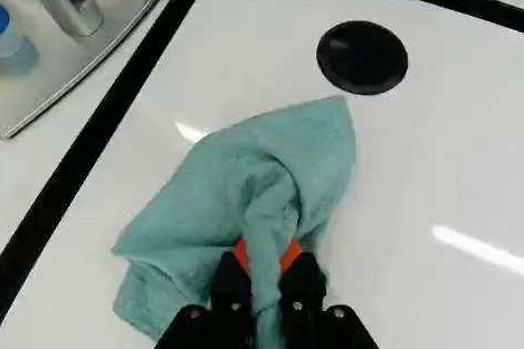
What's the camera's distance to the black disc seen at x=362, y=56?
Depth: 26.1 centimeters.
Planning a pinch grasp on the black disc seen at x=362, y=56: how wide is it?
8.9 centimeters wide.
